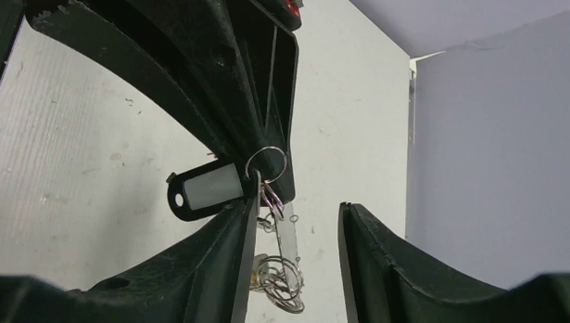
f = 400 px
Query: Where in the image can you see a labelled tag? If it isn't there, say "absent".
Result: (210, 189)
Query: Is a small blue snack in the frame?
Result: Nope.
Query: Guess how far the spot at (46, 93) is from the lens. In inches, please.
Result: 14.7 in.
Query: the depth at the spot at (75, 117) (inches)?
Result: 15.3 in.
